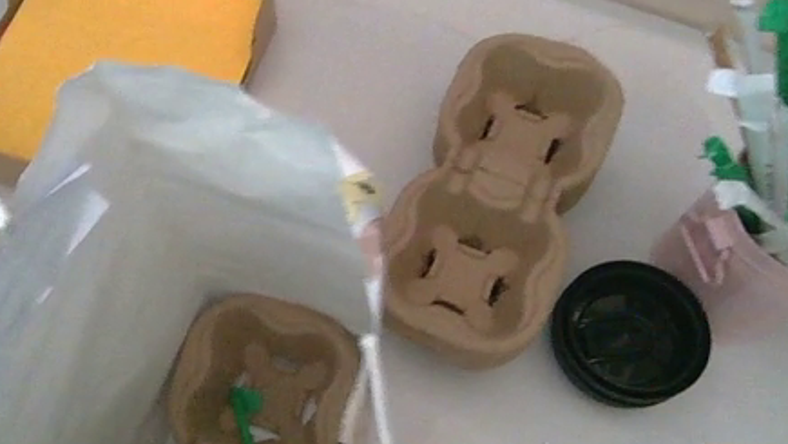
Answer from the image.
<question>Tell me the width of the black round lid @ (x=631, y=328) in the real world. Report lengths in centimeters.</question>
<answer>8.8</answer>
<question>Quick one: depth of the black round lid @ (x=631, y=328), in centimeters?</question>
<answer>45.0</answer>
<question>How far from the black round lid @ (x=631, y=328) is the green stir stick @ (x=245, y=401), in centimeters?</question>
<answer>24.9</answer>
